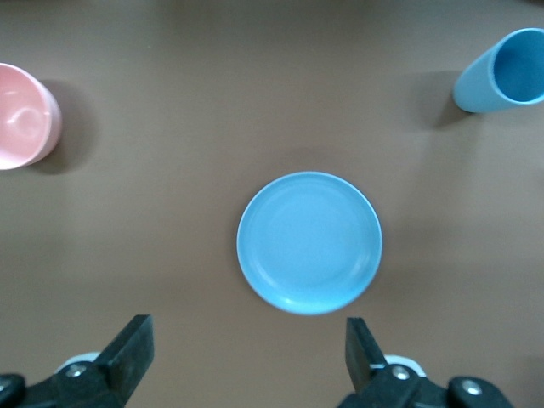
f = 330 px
### Depth to point (75, 355), please. (in millimetres) No need to be exact. Number only.
504

### Report the depth value at point (445, 53). (in millimetres) No need to be exact. Number only.
446

### distance camera point (402, 315)
(in millimetres) No need to be exact. Number only.
479

